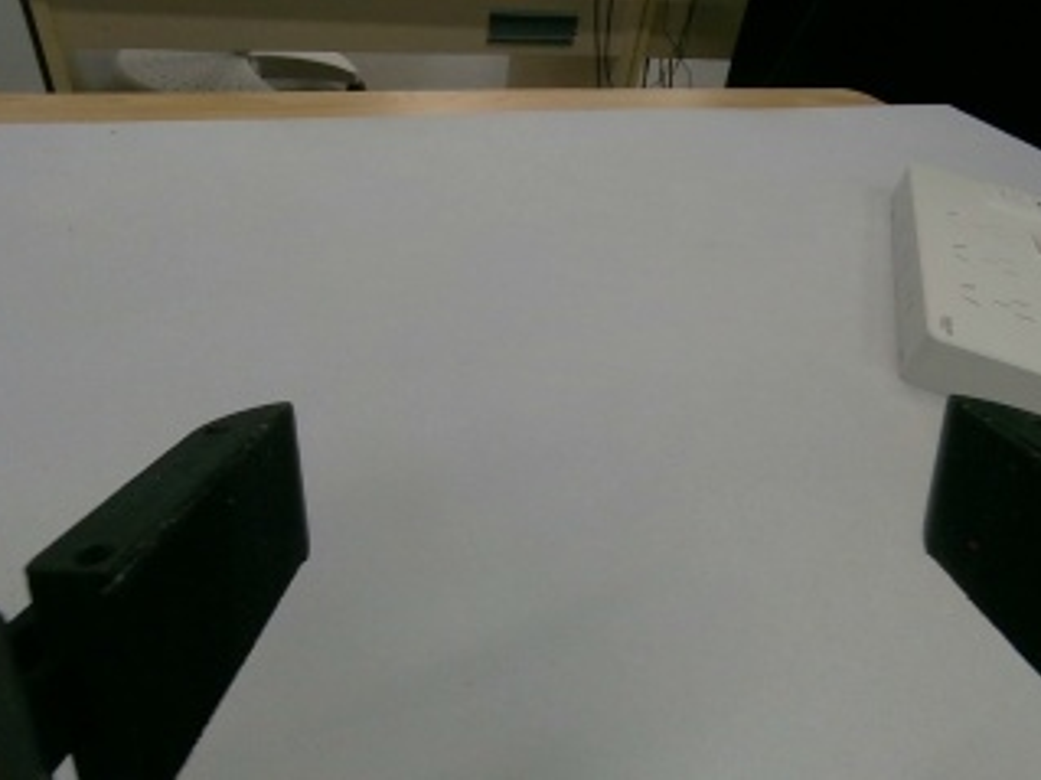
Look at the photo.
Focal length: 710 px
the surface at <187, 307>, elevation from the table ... 0.0 cm
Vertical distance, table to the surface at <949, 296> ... 2.4 cm
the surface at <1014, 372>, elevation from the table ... 2.0 cm
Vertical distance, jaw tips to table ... 8.5 cm
